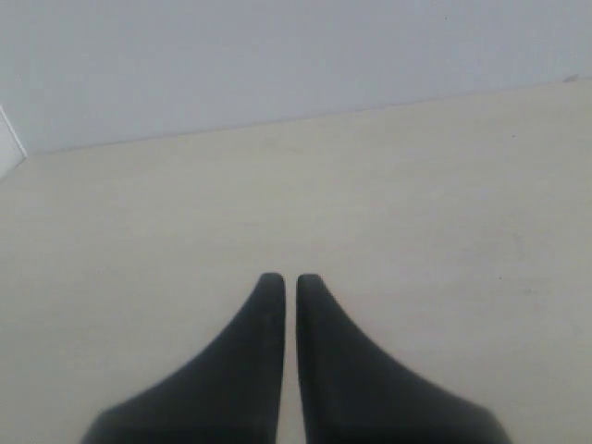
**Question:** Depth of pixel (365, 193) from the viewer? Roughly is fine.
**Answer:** Around 45 centimetres.

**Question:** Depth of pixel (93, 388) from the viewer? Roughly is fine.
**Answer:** Around 31 centimetres.

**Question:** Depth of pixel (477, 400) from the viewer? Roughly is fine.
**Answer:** Around 26 centimetres.

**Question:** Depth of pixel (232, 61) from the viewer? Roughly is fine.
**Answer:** Around 58 centimetres.

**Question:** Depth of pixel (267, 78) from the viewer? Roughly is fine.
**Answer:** Around 60 centimetres.

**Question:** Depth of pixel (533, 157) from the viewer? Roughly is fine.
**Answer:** Around 46 centimetres.

